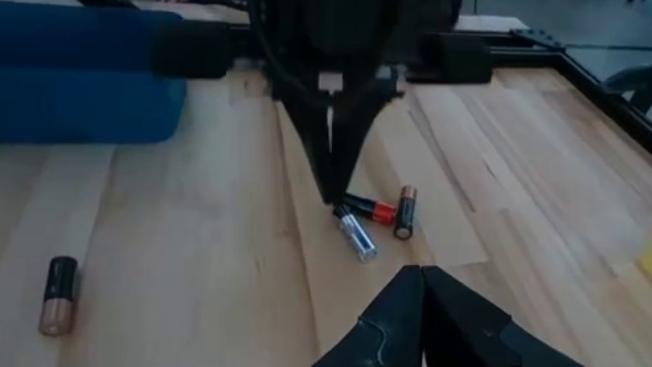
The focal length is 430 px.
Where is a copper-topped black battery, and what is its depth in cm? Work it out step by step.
Position in the image: (61, 282)
Edges: (53, 336), (66, 257)
Size in the image = sqrt((66 - 53)^2 + (336 - 257)^2) = 80 px
Physical size ≈ 4.7 cm
Depth = focal length * physical size / size in the image = 430 * 4.7 / 80 = 25.3 cm
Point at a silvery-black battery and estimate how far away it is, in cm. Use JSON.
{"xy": [352, 228], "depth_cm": 30.7}
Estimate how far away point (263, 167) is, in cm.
36.0
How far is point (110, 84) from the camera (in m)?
0.315
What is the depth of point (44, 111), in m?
0.322
